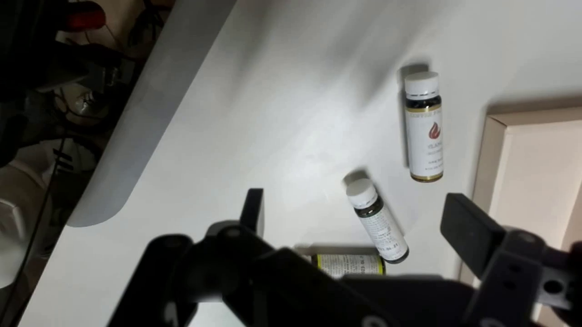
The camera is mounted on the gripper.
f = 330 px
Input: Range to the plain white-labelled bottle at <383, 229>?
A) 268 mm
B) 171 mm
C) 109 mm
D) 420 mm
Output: A
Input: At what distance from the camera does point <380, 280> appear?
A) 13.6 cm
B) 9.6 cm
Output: B
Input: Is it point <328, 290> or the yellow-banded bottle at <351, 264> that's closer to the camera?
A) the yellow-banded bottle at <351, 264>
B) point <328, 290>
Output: B
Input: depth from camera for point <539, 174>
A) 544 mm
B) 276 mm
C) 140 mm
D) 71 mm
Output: B
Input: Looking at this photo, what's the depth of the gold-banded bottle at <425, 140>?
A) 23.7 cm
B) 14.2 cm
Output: A
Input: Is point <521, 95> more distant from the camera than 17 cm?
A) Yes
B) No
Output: A
